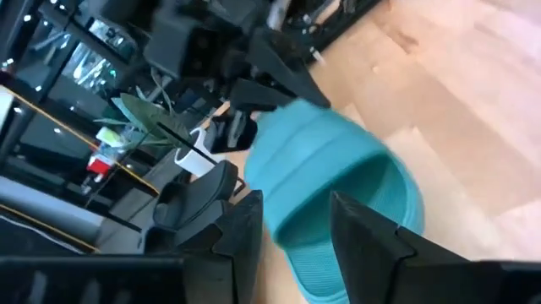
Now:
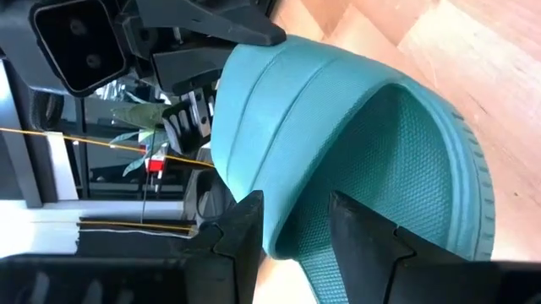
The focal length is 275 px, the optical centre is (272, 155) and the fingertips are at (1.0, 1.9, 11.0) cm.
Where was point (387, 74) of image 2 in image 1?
[383, 148]
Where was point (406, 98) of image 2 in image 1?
[391, 167]
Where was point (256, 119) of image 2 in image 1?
[292, 150]
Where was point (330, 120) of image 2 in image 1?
[339, 165]
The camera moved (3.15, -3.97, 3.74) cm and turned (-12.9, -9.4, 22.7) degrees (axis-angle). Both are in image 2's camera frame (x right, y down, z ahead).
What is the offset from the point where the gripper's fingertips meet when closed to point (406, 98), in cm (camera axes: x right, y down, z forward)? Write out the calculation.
Match in image 1: (391, 167)
Lens distortion: small
Without the rotation = (391, 167) rotated by (12.9, 9.4, -22.7) degrees = (436, 41)
Shift in y = 41 - 98 = -57 px
Pixels from centre = 41 - 155 = -114 px
Depth = (focal length * move down - pixels from centre * move ahead) / shift = (275 * (-3.97) - (-114) * 3.74) / (-57) = (-1091.75 - (-426.36)) / (-57) = -665.39 / (-57) = 11.7 cm
Right of the camera = (x - centre x) * depth / focal length = (406 - 272) * 11.7 / 275 = 5.7 cm
Down from the camera = (y - centre y) * depth / focal length = (98 - 155) * 11.7 / 275 = -2.4 cm
Offset = (right, down, depth) - fingertips = (5.7, -2.4, 11.7) - (1.0, 1.9, 11.0) = (4.7, -4.3, 0.7) cm
Is that point where the fingertips would close? no
